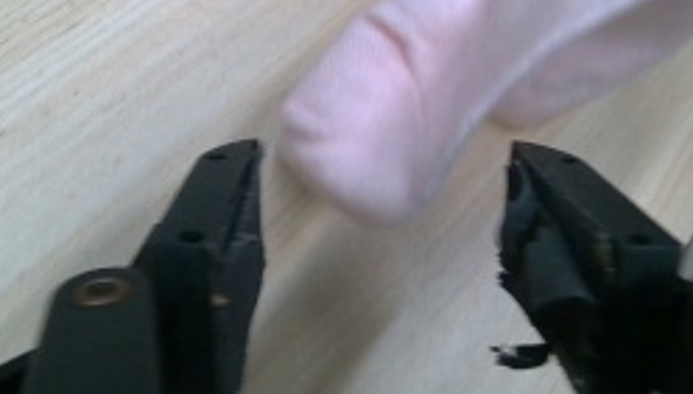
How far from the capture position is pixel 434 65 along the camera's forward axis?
0.420ft

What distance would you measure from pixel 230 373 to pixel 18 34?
0.335 ft

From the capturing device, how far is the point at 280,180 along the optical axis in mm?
138

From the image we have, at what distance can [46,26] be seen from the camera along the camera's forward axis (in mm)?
136

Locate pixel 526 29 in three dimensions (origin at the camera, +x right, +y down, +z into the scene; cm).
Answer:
(3.3, -3.1, 11.1)

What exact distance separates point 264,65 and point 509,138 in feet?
0.214

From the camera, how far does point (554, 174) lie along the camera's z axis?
0.091 metres

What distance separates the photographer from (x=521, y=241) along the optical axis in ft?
0.299

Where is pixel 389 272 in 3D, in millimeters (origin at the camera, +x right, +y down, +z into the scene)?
(10, 17, 138)

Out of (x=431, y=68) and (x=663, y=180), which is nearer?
(x=431, y=68)

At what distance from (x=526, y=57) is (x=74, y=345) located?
0.316 feet

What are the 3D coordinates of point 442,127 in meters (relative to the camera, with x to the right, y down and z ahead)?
(0.021, -0.015, 0.130)

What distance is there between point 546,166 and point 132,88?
0.093m

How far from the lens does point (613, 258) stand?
0.239ft

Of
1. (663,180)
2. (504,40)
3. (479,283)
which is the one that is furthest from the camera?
(663,180)

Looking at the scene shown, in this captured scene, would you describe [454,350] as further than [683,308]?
Yes

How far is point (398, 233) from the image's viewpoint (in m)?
0.141

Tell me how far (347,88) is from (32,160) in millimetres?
69

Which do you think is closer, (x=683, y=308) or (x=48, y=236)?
(x=683, y=308)

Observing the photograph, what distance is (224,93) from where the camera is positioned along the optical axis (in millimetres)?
142

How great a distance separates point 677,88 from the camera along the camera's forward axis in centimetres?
17.5

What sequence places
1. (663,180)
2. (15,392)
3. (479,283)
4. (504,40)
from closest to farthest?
(15,392) → (504,40) → (479,283) → (663,180)

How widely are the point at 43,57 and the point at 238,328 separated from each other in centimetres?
9.1
